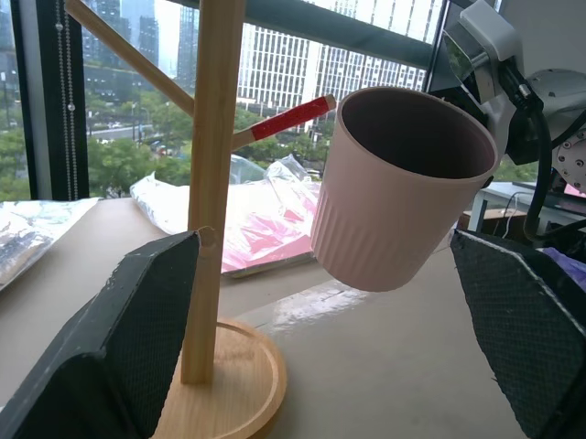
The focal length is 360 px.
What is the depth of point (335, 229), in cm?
20.4
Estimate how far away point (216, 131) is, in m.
0.177
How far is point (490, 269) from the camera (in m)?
0.082
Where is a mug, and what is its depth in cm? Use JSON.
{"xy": [379, 219], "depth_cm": 18.1}
